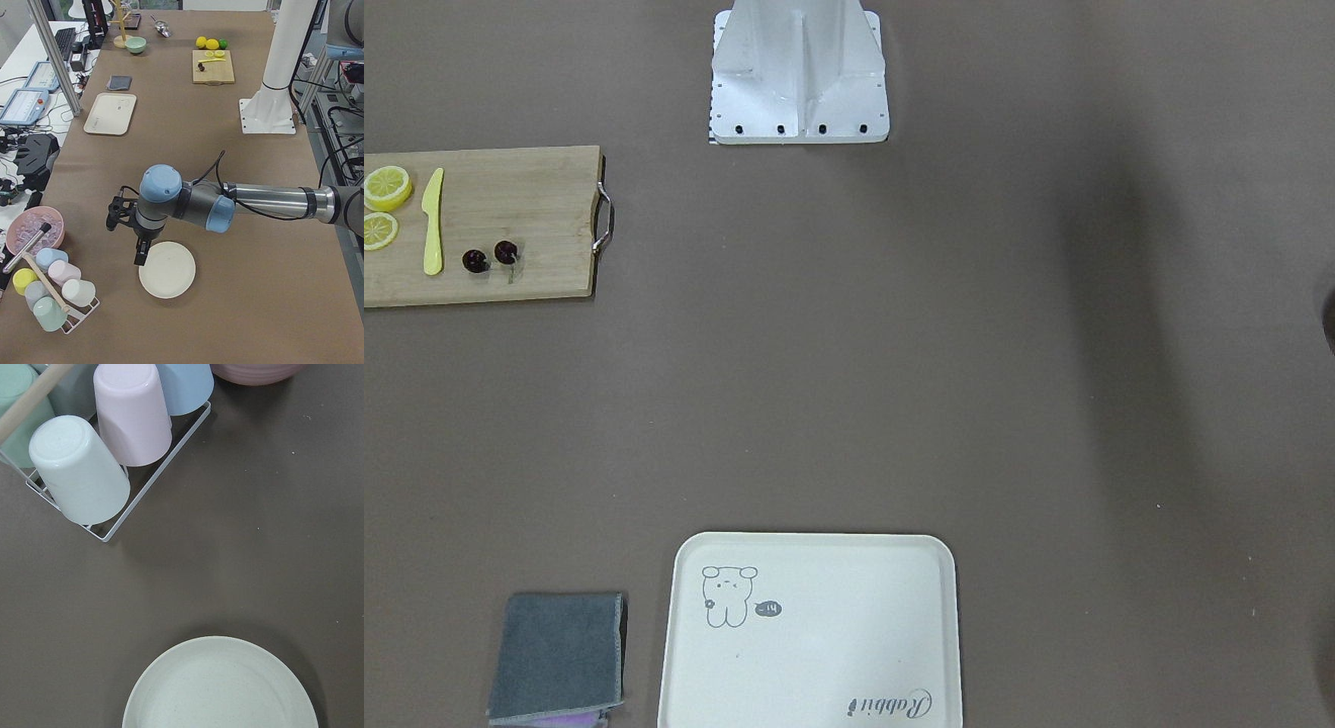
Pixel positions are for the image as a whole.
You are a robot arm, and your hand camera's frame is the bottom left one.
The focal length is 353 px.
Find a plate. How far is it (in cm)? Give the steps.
Position in the image: (221, 686)
Opposite edges: (136, 681), (299, 681)
Span in pixels = 299 - 136 = 163 px
Physical span ≈ 17.1 cm
Depth = focal length * physical span / span in pixels = 353 * 17.1 / 163 = 37.0 cm
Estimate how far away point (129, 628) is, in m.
0.411
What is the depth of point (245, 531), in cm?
43.0
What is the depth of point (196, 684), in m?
0.389
